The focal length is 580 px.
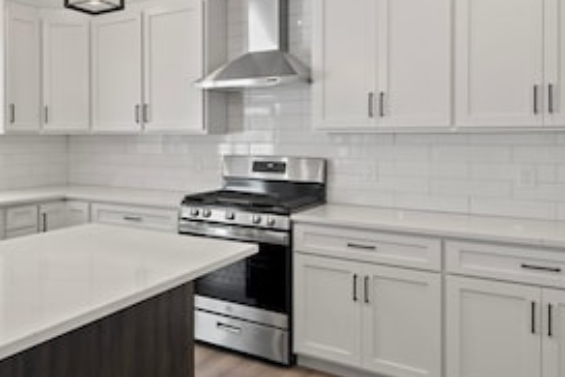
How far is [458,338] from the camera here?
3209mm

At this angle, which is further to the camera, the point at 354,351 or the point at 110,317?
the point at 354,351

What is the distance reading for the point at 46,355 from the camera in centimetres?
179

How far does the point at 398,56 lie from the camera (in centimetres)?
354

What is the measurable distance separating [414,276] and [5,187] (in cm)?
329

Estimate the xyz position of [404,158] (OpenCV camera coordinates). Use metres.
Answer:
(0.73, -0.20, 3.93)

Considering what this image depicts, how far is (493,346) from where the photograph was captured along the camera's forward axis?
3146 millimetres

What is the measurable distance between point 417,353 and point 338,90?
157 centimetres

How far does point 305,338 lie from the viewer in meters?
3.59

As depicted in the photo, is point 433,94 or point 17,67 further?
point 17,67

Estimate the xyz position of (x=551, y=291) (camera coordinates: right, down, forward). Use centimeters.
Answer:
(118, 45, 301)

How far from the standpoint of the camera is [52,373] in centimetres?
183

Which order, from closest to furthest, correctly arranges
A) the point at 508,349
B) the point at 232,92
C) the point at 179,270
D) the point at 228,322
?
1. the point at 179,270
2. the point at 508,349
3. the point at 228,322
4. the point at 232,92

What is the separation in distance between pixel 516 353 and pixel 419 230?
693 millimetres

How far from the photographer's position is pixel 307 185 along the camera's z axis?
4.20 metres

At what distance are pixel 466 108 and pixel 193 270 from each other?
2.01 meters

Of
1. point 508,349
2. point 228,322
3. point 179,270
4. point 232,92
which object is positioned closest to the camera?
point 179,270

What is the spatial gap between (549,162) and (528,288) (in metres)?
0.86

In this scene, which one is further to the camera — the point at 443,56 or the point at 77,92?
the point at 77,92

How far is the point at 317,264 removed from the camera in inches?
139

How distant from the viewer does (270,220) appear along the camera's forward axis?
3.63 meters

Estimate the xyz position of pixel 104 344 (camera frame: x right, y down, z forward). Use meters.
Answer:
(-0.65, 0.56, 2.05)

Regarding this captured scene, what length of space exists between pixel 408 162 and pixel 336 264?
2.90 ft
